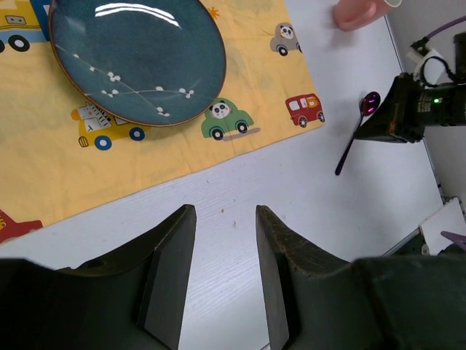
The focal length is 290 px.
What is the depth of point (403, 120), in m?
0.429
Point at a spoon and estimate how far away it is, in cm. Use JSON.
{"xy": [369, 103], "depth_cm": 58.0}
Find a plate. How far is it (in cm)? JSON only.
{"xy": [146, 60], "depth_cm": 37.0}
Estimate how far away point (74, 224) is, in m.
0.315
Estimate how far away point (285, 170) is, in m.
0.468
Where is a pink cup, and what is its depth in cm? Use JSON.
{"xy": [353, 14], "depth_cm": 53.1}
